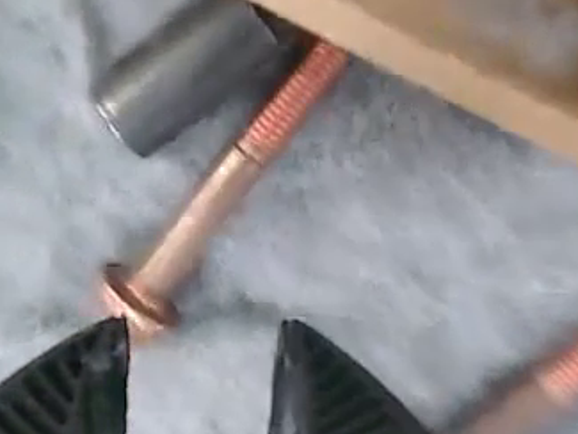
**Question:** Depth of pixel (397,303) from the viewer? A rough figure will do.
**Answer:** It's 0.17 meters away.

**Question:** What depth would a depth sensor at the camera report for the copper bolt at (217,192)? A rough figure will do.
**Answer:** About 0.17 meters.

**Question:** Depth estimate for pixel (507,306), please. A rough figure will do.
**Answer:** I'd say 0.17 meters.

